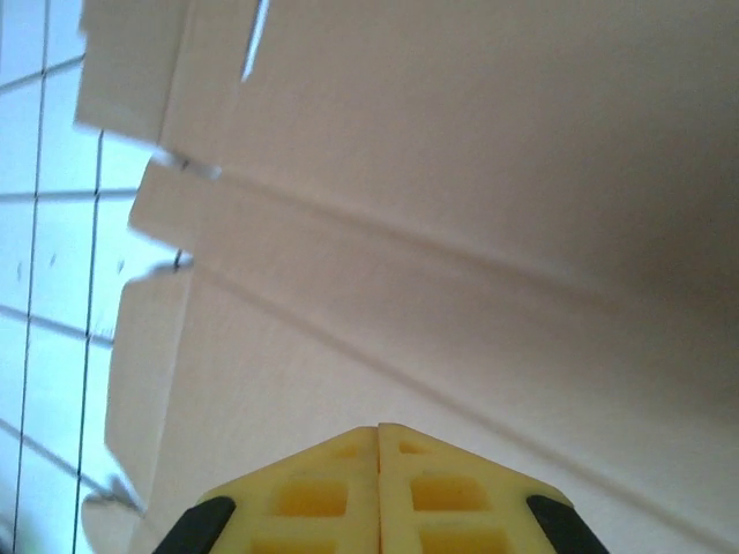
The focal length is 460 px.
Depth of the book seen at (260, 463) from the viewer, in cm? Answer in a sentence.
I don't see any book in this image.
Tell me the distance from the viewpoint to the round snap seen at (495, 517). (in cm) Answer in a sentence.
There isn't a round snap in this view.
